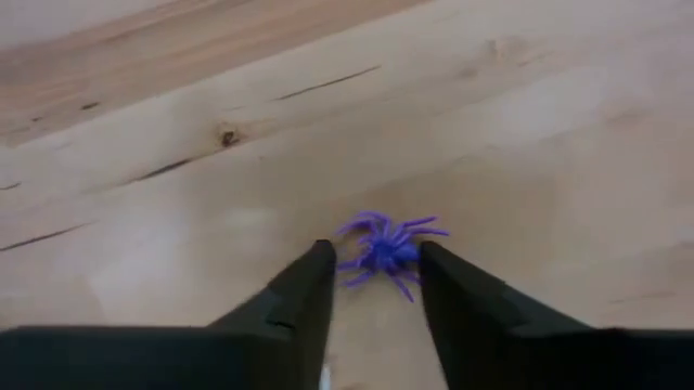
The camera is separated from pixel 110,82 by 9 cm.
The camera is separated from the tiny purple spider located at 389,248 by 10 cm.
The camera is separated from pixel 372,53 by 9 cm.
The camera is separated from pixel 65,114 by 9 cm.
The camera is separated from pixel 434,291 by 9 cm.
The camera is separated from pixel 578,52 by 9 cm.
